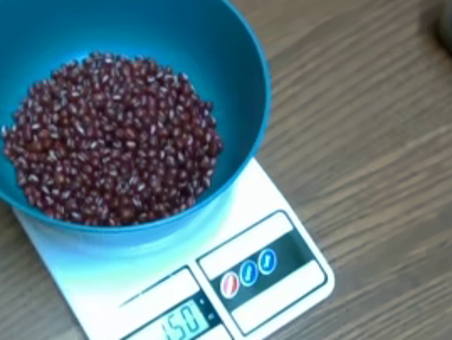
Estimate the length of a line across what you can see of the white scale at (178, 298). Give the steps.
Real size ~ 15.1 cm
Edges: (78, 317), (281, 195)
Size in pixels = sqrt((281 - 78)**2 + (317 - 195)**2) = 237 px
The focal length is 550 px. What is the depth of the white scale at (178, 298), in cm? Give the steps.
Depth = focal length * real size / size in pixels = 550 * 15.1 / 237 = 35.0 cm
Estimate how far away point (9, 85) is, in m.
0.330
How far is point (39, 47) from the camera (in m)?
0.338
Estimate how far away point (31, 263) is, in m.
0.356
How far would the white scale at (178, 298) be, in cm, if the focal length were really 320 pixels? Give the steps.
Depth = focal length * real size / size in pixels = 320 * 15.1 / 237 = 20.4 cm
